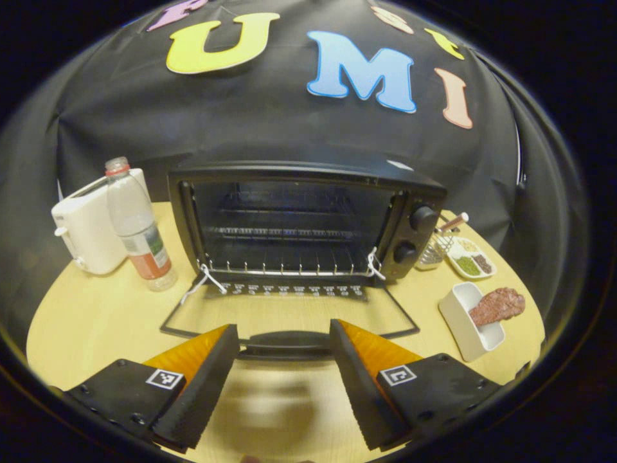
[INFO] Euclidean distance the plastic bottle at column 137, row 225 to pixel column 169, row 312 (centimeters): 14.7
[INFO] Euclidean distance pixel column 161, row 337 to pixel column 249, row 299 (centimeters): 14.4
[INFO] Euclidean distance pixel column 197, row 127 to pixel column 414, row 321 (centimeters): 66.9
